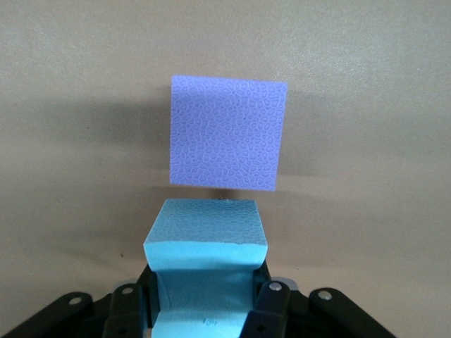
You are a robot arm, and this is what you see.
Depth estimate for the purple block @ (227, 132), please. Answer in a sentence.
In this image, the depth of the purple block @ (227, 132) is roughly 13.7cm.
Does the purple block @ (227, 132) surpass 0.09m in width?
no
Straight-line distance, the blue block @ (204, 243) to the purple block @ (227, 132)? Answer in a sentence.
A string stretched from the blue block @ (204, 243) to the purple block @ (227, 132) would measure 5.5cm.
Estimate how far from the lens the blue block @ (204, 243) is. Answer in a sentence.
The distance between the lens and the blue block @ (204, 243) is 12.9cm.
